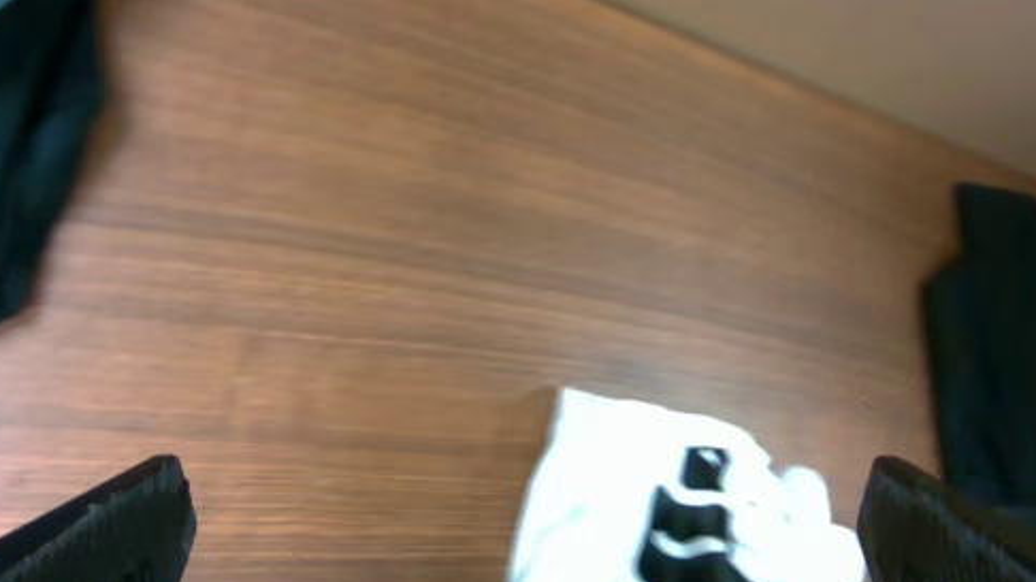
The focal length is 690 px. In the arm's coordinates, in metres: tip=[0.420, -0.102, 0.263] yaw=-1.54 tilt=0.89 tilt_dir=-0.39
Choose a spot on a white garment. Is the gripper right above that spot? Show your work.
White garment: at (623, 448)
Spot straight below the gripper: (264, 484)
Gap right in the picture ≈ 0.177 m
Gap up in the picture ≈ 0.020 m
Picture right, in the arm's axes = (cos(yaw), sin(yaw)) = (cos(-1.54), sin(-1.54)) = (0.031, -1.000)
Picture up, in the arm's axes = (-sin(yaw), cos(yaw)) = (1.000, 0.031)
Move = gap right × picture right + gap up × picture up = 0.177 × (0.031, -1.000) + 0.020 × (1.000, 0.031) = (0.025, -0.176) m
New position = tip + move = (0.420, -0.102) + (0.025, -0.176) = (0.445, -0.278) m
Length of the move = √(0.025² + (-0.176)²) = 0.178 m
Lined up (within 0.02 m)? 0.178 ≥ 0.02, so no
